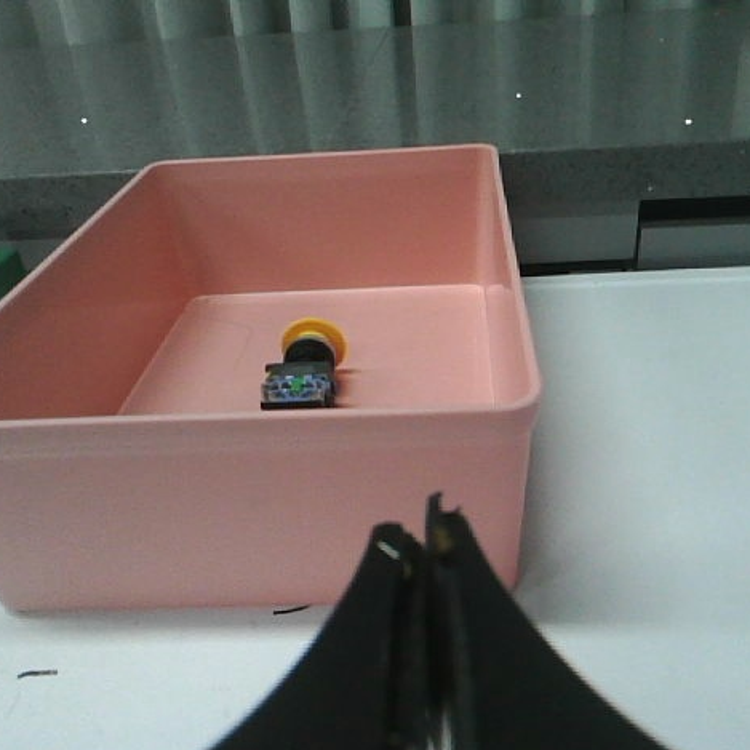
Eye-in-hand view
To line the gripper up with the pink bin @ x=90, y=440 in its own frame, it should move 0.116 m to the left and 0.052 m down.
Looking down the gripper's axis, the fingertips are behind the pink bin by 0.153 m.
